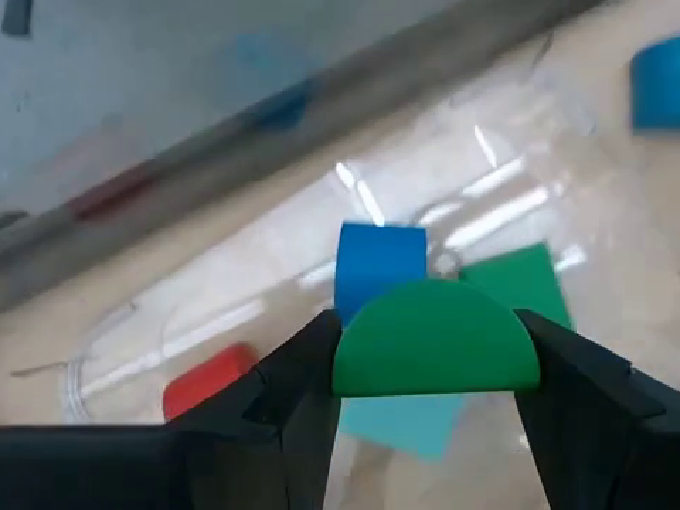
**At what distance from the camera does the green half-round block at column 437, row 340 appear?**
around 0.080 m

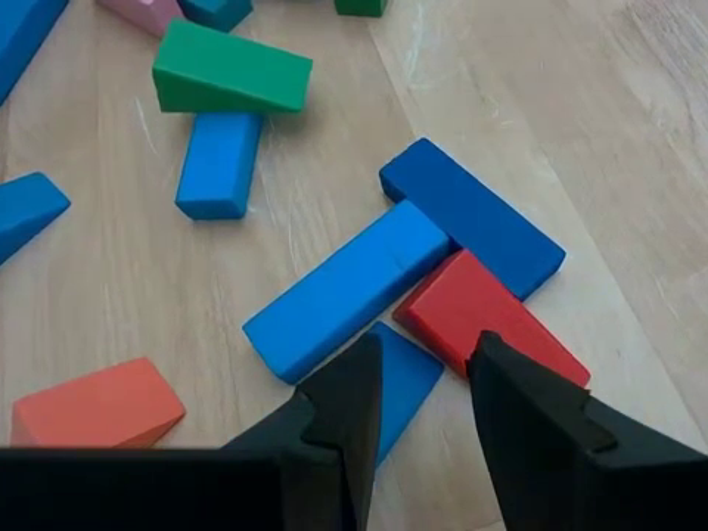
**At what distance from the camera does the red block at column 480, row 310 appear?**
around 0.148 m

